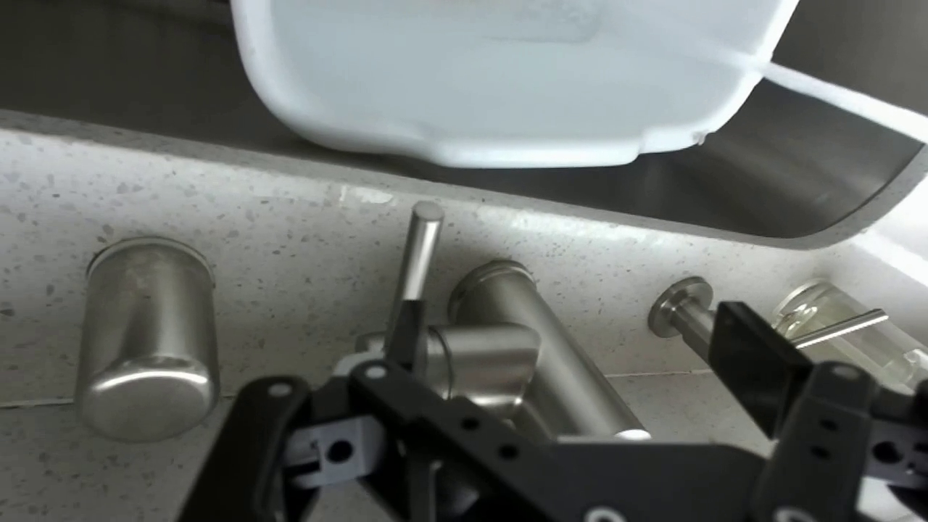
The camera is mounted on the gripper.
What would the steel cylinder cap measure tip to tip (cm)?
around 7.8cm
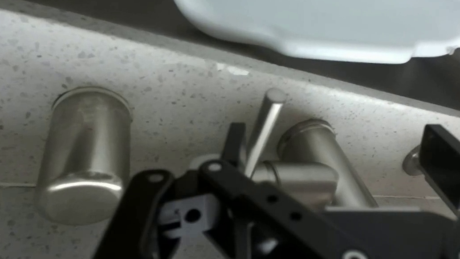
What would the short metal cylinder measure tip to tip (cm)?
around 7.8cm
